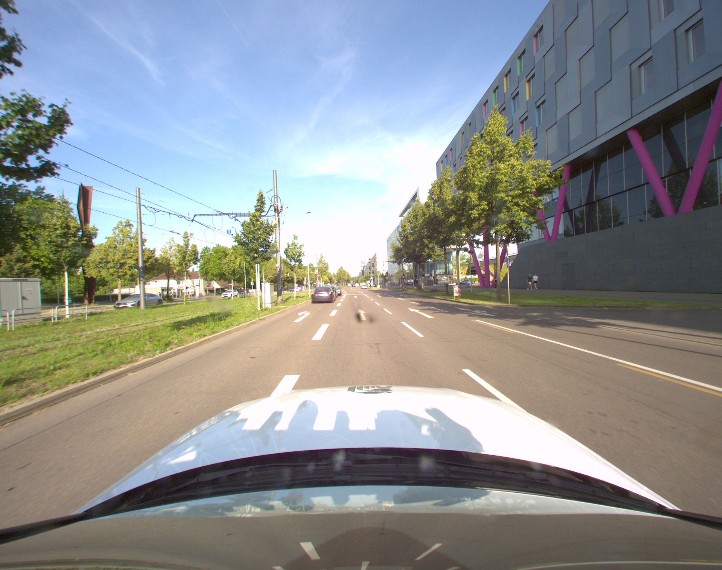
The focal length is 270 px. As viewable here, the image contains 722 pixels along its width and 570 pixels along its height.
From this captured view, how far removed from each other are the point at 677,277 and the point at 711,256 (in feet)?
6.64

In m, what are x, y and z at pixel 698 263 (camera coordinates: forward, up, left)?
(15.94, 1.14, -19.63)

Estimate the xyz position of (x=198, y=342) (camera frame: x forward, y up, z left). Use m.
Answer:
(7.07, -1.53, 4.38)

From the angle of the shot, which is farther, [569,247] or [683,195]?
[569,247]

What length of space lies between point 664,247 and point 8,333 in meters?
35.2

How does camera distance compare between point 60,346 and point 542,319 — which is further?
point 542,319

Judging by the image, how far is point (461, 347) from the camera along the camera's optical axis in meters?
6.45

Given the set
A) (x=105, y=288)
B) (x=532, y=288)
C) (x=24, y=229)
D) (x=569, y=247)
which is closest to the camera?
(x=569, y=247)

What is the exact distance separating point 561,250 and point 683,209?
973cm

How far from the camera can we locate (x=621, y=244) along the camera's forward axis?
67.1 feet

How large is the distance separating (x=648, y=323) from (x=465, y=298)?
15411 mm

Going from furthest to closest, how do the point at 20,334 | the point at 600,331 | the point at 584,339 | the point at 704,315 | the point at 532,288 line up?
the point at 532,288, the point at 20,334, the point at 704,315, the point at 600,331, the point at 584,339

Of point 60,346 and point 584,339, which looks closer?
point 584,339

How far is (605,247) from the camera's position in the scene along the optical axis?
21.8m

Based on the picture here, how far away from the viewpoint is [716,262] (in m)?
15.2

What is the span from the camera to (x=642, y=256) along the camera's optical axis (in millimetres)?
19044

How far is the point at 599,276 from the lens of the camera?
73.4 ft

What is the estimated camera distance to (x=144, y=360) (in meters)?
5.36

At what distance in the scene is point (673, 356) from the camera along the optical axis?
17.2ft

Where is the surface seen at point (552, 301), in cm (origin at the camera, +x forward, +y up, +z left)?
(1722, -114, -1187)

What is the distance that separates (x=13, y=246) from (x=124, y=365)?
143 feet

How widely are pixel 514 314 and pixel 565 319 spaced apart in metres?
2.42

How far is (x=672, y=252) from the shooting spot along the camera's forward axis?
56.5ft
